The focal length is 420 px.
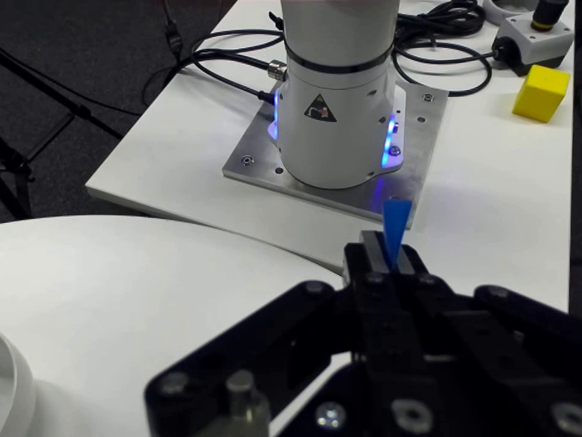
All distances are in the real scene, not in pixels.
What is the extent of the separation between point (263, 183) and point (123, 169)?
0.20 m

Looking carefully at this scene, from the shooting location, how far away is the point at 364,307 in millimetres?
111

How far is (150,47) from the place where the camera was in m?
1.99

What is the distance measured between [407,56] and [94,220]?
1.708 ft

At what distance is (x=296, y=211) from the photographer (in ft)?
1.70

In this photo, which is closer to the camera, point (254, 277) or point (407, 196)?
point (254, 277)

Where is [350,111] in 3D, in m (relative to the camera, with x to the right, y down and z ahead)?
(0.063, -0.112, 0.437)

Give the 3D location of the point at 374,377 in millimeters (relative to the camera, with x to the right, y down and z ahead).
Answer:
(16, 30, 78)

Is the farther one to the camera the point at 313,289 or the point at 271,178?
the point at 271,178

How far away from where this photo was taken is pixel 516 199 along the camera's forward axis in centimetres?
51.6

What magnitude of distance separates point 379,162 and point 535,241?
20.0cm

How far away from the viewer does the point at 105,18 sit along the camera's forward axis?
2.14m

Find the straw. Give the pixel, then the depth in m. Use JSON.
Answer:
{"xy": [397, 220], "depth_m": 0.149}

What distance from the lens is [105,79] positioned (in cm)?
186.1

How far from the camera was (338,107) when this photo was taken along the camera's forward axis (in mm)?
432

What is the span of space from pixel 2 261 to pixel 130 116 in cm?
133.5

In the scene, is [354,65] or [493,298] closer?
[493,298]

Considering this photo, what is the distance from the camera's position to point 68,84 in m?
1.85
